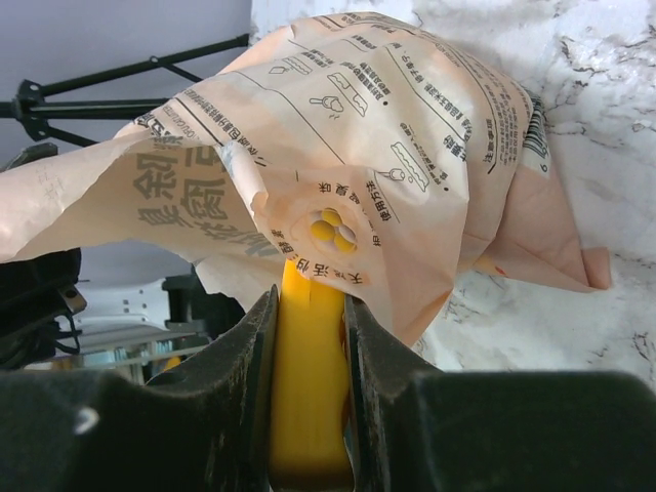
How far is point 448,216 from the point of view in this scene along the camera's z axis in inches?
6.04

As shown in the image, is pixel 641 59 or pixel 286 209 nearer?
pixel 286 209

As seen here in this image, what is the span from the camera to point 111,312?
50.0 cm

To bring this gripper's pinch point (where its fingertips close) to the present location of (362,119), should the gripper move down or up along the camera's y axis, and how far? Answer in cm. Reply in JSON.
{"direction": "up", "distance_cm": 7.1}

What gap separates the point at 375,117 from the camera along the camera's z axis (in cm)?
16.1

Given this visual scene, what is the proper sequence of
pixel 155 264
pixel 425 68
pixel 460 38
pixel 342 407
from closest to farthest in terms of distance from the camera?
pixel 342 407, pixel 425 68, pixel 460 38, pixel 155 264

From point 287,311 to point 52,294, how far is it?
19.5 centimetres

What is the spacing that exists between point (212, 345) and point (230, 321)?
394mm

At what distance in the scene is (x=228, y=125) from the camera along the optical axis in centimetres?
15.3

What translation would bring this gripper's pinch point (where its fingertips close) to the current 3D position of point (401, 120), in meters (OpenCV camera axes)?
(0.034, -0.071, 0.011)

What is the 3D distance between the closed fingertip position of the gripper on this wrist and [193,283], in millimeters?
356

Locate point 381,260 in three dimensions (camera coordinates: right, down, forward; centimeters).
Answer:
(1.7, 0.4, 13.7)

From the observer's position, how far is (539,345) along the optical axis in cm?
23.4

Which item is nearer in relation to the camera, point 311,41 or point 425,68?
point 425,68

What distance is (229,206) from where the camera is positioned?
174 mm

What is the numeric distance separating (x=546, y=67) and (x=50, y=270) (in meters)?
0.30

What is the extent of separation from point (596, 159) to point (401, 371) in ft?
0.60

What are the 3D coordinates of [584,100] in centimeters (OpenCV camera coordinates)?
(12.9, -7.5, 20.2)

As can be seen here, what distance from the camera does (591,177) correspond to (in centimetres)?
20.2

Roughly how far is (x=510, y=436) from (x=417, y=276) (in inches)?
4.85

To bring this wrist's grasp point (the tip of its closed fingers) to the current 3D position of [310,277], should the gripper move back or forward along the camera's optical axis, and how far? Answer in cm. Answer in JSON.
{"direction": "back", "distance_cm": 2.4}

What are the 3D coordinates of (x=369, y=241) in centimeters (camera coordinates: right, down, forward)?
(1.3, -0.2, 13.5)

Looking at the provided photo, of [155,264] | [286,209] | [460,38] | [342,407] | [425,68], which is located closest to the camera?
[342,407]

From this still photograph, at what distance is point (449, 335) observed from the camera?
29.7 centimetres

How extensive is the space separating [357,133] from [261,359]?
0.327 feet

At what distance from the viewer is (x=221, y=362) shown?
0.278 feet

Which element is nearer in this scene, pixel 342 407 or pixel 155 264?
pixel 342 407
